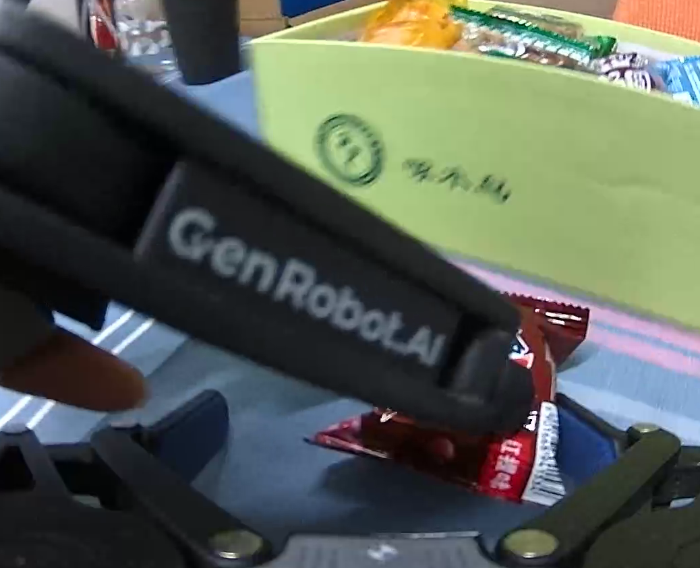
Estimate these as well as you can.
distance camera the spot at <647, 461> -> Depth: 73 mm.
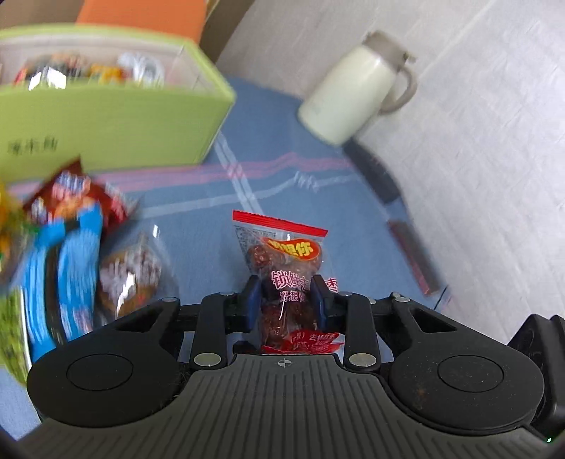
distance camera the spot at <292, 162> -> Depth: 390 mm.
